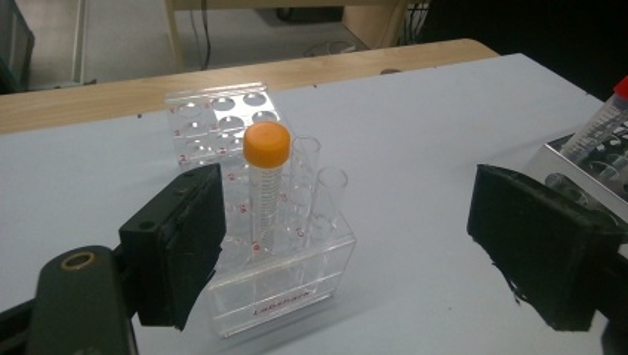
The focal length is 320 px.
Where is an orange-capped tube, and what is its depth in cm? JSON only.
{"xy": [267, 136], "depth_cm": 14.2}
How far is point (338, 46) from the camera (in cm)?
200.6
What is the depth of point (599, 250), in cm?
6.1
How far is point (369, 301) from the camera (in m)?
0.223
